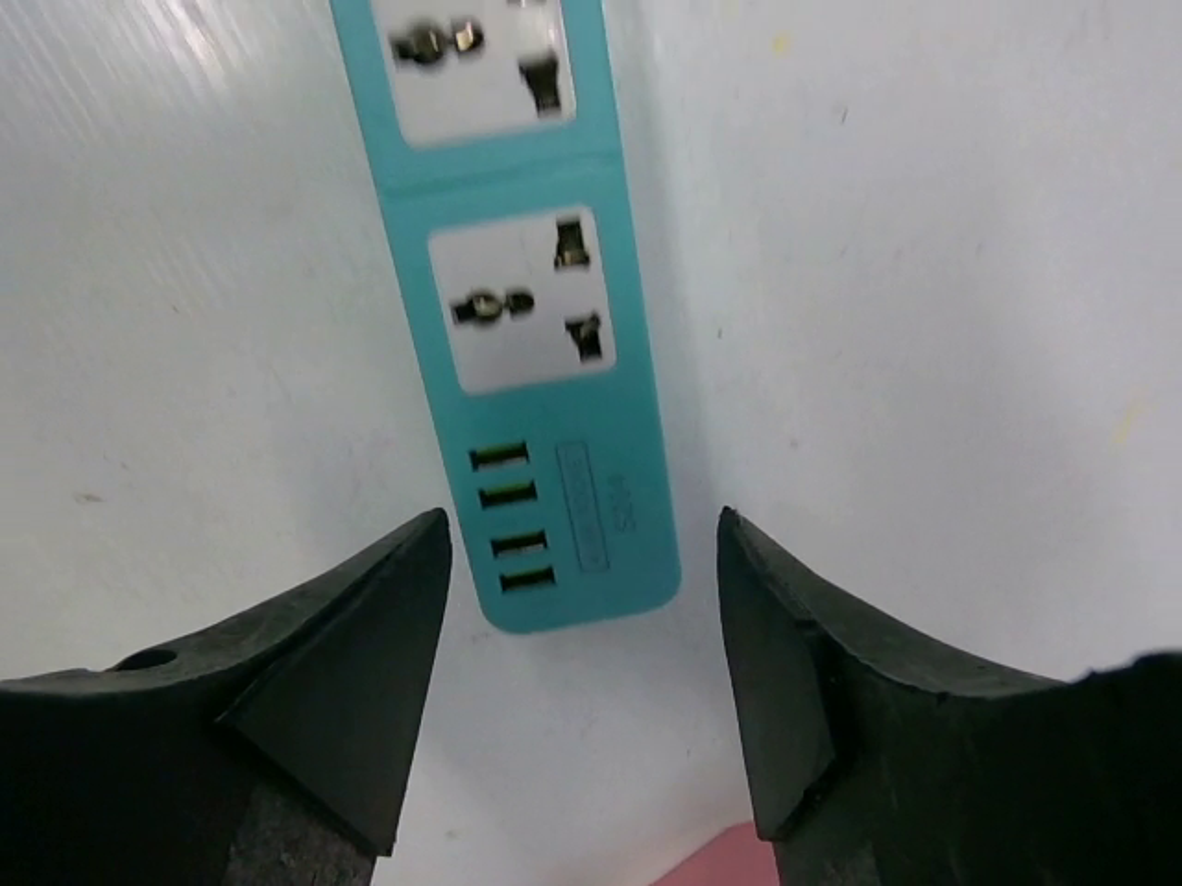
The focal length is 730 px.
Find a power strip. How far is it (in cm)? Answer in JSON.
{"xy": [486, 100], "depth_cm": 13.7}
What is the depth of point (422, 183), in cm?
14.1
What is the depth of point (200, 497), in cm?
19.1
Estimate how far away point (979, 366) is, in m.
0.195
